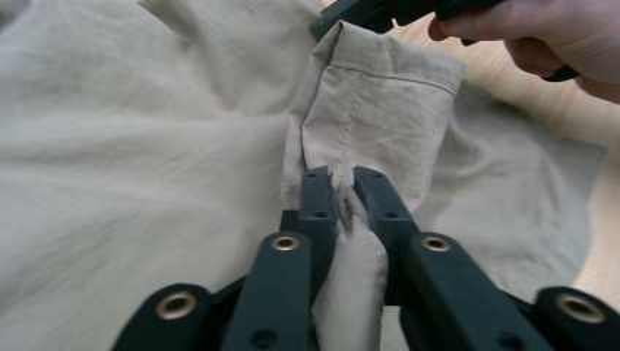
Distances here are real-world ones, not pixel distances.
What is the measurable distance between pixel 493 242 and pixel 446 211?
0.029 m

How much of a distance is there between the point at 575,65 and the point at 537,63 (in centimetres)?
2.0

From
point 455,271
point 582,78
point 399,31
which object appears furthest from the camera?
point 399,31

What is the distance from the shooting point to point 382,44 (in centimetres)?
13.8

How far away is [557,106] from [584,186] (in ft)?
0.237

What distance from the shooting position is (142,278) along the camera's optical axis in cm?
15.9

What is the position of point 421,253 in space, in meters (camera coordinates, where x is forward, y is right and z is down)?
(0.066, 0.023, 0.016)

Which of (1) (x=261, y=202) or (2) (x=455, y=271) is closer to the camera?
(2) (x=455, y=271)

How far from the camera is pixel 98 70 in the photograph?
215 mm

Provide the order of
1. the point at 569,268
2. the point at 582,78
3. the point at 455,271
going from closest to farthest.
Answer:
the point at 455,271 < the point at 569,268 < the point at 582,78

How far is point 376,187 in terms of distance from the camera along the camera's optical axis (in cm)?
9.6

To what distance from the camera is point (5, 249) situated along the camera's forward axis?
0.153 m

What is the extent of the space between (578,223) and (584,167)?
0.047 metres

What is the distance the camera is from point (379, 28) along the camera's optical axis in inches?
6.76

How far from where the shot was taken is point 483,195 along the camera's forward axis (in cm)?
19.4

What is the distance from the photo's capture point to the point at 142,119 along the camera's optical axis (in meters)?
0.207

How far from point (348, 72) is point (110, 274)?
0.153 m

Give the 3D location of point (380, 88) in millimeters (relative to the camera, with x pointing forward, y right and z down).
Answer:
(147, 33, -40)

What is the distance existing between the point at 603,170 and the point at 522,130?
0.053 meters

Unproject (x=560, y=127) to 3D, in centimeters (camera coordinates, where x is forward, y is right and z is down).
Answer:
(22.5, 17.9, -3.4)

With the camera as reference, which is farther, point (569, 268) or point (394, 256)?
point (569, 268)

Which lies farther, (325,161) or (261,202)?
(261,202)

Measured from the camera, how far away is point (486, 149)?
0.676ft
